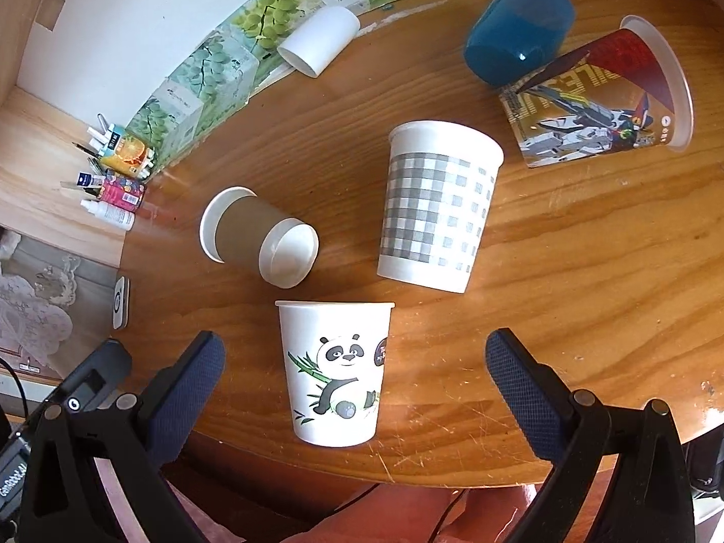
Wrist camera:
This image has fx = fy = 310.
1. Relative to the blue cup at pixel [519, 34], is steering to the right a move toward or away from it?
toward
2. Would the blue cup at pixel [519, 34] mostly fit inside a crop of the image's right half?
yes
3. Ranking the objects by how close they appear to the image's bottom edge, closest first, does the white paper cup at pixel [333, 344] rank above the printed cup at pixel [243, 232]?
yes
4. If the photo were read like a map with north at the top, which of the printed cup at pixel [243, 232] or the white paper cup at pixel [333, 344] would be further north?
the printed cup
